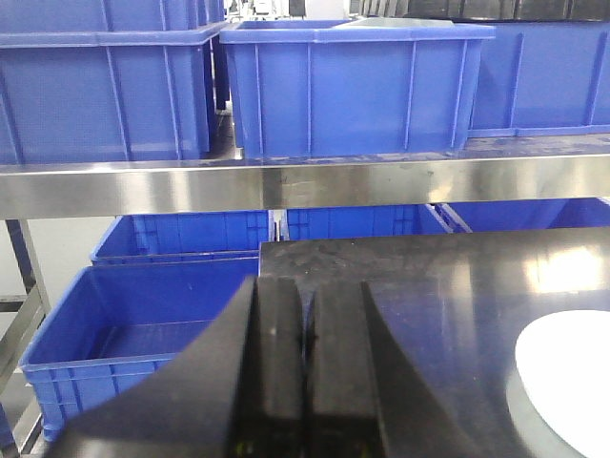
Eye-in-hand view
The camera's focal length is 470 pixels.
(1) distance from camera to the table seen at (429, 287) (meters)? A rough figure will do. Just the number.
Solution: 0.52
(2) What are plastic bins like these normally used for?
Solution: They are normally used for storing, sorting or carrying items.
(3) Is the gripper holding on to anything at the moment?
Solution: No, its dark fingers don't appear to be holding anything.
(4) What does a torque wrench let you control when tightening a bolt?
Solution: How much twisting force is applied
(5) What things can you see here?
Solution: Blue plastic bins, metal shelves or tables, a round white object, dark gripper fingers
